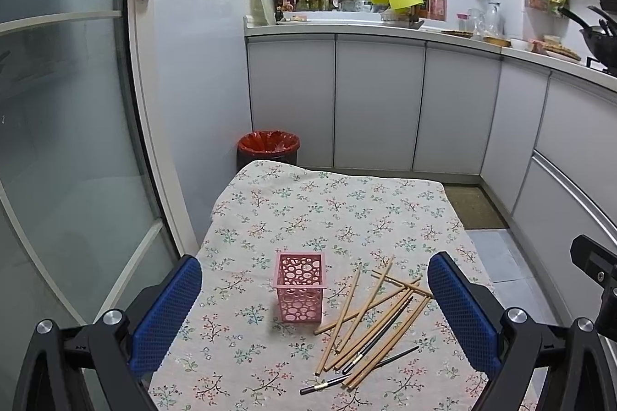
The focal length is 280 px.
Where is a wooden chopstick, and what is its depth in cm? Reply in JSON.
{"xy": [352, 287], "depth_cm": 49.6}
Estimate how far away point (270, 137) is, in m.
1.250
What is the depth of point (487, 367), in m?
0.058
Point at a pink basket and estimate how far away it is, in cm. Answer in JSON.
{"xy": [298, 272], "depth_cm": 46.0}
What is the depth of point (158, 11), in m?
0.512
